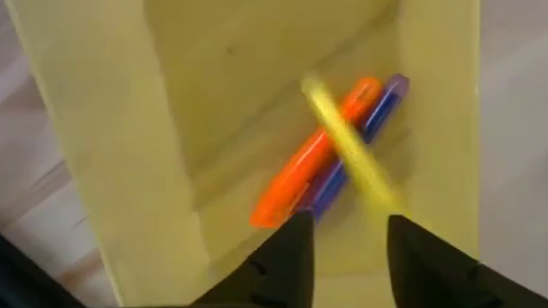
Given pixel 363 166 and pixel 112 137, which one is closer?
pixel 363 166

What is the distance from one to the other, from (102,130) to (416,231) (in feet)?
0.52

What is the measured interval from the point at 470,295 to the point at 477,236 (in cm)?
15.2

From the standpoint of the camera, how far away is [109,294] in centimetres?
22.5

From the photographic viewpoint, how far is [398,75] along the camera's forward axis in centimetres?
17.0

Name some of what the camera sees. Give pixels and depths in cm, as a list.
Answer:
- yellow bin [232,86]: 18.0 cm
- orange marker [315,158]: 17.9 cm
- blurred yellow marker [351,148]: 16.8 cm

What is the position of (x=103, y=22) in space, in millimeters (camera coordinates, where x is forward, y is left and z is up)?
(177, 72, 56)

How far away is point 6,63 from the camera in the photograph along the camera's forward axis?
0.19 m

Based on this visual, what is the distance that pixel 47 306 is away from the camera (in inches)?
8.46

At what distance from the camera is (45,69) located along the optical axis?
18.7 cm

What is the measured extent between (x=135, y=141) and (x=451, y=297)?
0.16m

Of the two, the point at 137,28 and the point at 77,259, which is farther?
the point at 77,259

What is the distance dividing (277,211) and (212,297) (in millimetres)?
130

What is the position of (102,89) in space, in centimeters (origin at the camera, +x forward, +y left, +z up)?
(18.7, 7.7, 2.9)

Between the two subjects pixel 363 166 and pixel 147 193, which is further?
pixel 147 193

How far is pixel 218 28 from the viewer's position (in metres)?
0.17

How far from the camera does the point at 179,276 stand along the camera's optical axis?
21.6cm

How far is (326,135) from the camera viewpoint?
0.577 feet
